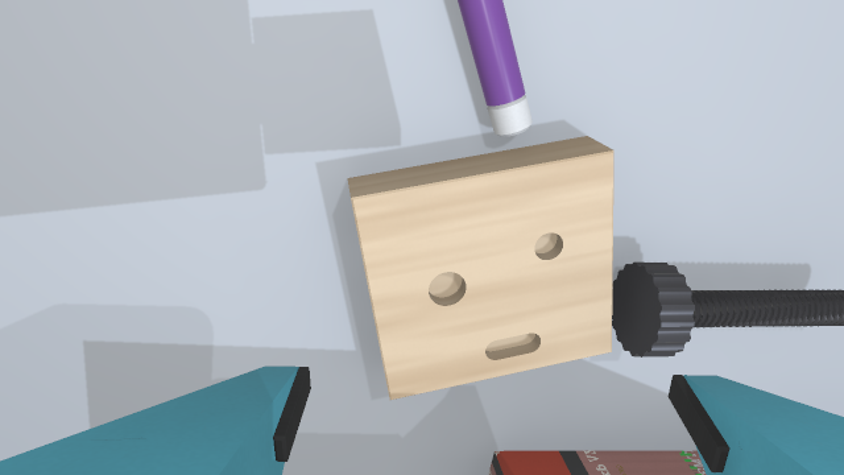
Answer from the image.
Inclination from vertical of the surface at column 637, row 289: 0°
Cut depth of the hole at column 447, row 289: 0.005 metres
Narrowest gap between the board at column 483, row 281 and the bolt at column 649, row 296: 0.005 metres
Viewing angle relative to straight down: 25°
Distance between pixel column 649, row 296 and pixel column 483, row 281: 0.050 metres
